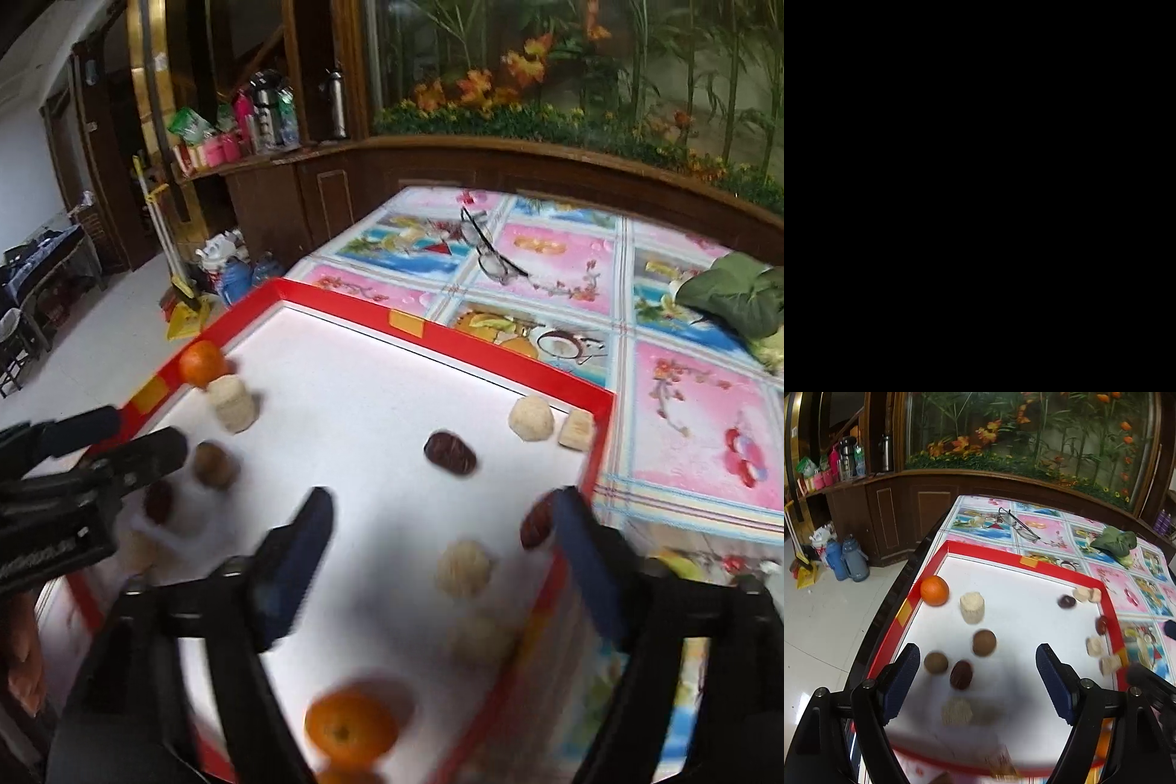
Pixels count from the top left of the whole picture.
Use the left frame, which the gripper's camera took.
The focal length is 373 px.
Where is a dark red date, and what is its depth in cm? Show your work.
Position in the image: (450, 453)
Edge pixels: (426, 440), (477, 467)
Apparent size = √((477 − 426)² + (467 − 440)²) = 58 px
Real size ≈ 2.7 cm
Depth = focal length × real size / apparent size = 373 × 2.7 / 58 = 17.4 cm
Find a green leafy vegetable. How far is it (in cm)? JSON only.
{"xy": [749, 302], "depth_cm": 21.9}
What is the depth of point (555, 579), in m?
0.131
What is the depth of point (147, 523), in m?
0.147
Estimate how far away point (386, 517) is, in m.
0.160
